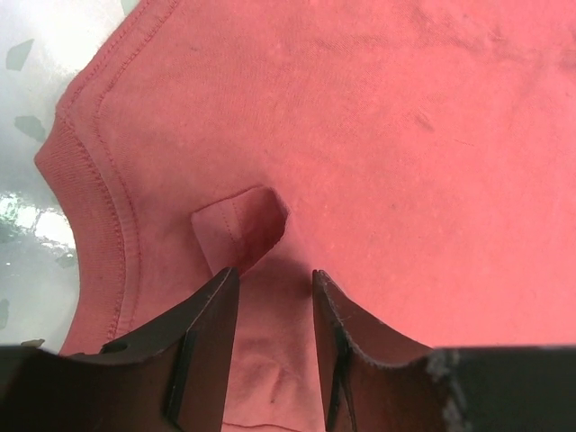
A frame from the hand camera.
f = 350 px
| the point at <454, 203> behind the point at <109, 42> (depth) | 0.076 m |
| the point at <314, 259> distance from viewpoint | 0.189 m |
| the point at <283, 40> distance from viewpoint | 0.160 m |
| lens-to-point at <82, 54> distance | 0.136 m |
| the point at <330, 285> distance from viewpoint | 0.122 m |
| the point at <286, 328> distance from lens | 0.175 m |
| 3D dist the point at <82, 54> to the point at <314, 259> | 0.138 m |
